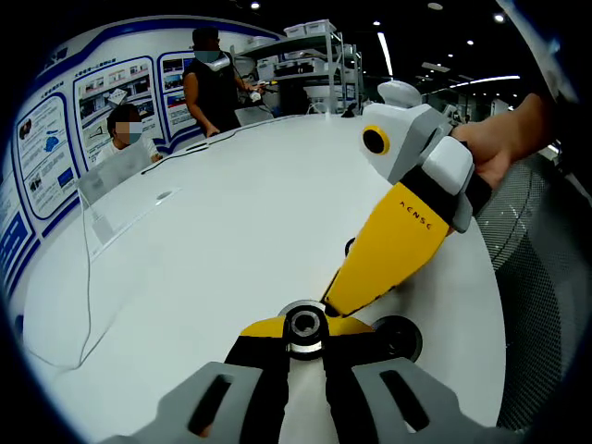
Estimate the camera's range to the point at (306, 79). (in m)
2.025 m.
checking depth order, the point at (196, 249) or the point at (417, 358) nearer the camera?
The point at (417, 358).
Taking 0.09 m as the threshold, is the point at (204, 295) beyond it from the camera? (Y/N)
Y.
